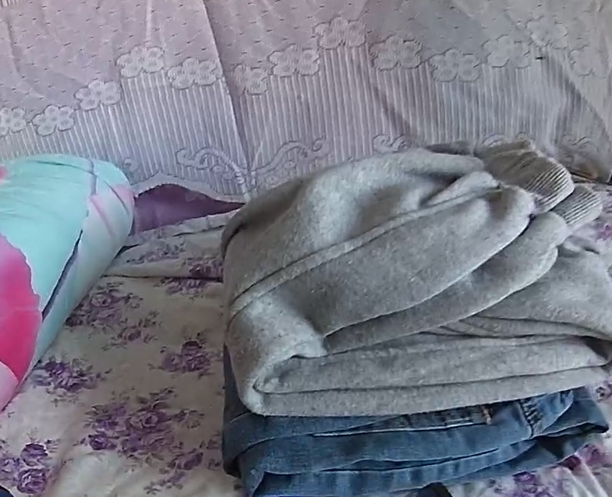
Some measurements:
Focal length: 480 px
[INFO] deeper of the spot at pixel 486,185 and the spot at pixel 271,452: the spot at pixel 486,185
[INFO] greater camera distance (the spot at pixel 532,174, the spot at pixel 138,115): the spot at pixel 138,115
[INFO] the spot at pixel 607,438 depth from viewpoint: 29.6 centimeters
